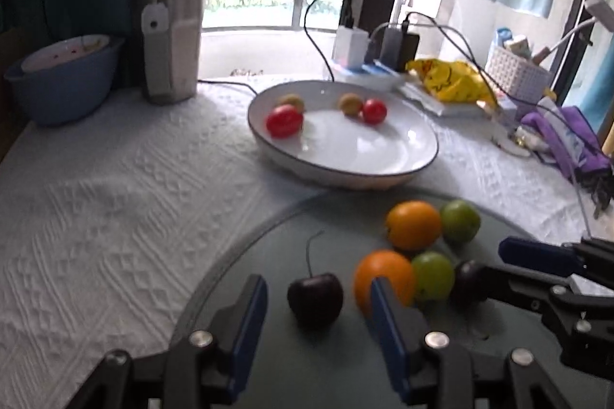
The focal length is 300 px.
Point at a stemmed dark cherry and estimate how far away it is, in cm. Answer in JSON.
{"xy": [315, 298], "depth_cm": 13.5}
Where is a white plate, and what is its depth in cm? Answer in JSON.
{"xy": [366, 150], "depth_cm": 26.6}
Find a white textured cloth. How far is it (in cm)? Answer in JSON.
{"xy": [101, 237], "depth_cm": 16.0}
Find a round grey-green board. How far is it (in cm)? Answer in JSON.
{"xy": [318, 405], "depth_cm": 11.6}
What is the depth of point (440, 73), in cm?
35.1
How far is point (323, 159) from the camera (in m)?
0.247
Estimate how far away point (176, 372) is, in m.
0.063
